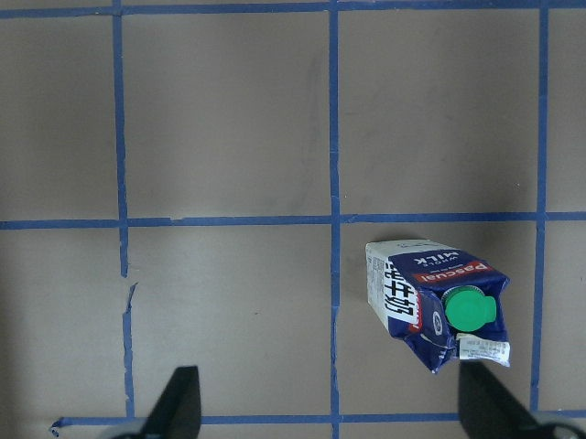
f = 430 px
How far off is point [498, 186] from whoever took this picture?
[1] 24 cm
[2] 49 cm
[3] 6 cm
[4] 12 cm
[2] 49 cm
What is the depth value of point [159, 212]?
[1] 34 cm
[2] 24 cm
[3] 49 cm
[3] 49 cm
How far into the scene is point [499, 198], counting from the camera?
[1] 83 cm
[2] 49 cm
[2] 49 cm
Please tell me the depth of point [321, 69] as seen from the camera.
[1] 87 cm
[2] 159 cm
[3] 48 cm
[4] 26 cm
[3] 48 cm
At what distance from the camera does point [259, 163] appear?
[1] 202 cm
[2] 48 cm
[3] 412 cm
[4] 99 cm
[2] 48 cm
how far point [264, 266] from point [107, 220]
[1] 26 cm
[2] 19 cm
[2] 19 cm
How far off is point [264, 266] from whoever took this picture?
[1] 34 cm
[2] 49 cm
[2] 49 cm
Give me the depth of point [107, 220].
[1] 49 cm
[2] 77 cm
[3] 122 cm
[1] 49 cm
